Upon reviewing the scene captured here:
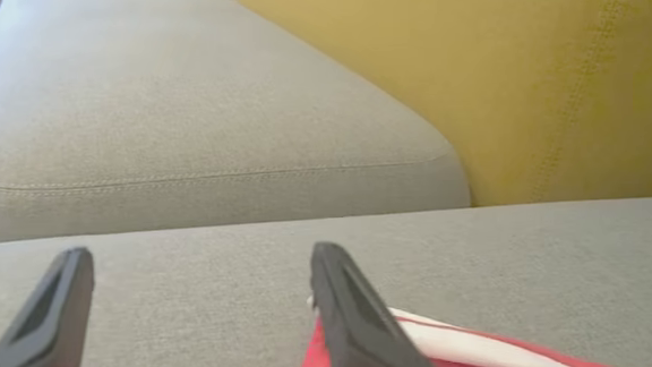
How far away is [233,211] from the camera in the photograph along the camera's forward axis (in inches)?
20.66

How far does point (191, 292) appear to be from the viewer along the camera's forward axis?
0.950 feet

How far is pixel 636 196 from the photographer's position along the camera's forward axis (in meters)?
0.703

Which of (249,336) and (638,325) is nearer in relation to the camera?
(249,336)

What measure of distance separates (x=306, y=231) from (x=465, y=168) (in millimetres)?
389

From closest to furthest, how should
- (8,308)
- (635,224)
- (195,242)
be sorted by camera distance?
(8,308) < (195,242) < (635,224)

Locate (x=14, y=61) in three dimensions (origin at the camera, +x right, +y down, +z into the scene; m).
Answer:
(-0.415, -0.168, 0.682)

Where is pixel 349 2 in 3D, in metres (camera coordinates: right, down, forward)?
(0.034, -0.296, 0.955)

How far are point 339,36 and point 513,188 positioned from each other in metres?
0.435

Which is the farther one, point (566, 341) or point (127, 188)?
point (127, 188)

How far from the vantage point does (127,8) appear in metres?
0.996

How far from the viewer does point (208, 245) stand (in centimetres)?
35.1

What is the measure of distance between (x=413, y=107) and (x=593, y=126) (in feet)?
0.754

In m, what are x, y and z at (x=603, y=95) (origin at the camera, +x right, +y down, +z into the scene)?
(0.269, -0.086, 0.621)

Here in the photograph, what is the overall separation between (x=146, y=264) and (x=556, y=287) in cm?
23.7

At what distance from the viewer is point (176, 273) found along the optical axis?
12.15 inches

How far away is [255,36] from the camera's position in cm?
91.3

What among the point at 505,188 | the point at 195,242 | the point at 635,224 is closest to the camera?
the point at 195,242

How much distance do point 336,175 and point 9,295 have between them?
36.5cm

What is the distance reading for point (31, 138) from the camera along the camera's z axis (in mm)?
490

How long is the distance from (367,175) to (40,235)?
329 mm

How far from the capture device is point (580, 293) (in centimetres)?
34.4

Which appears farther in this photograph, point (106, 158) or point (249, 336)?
point (106, 158)
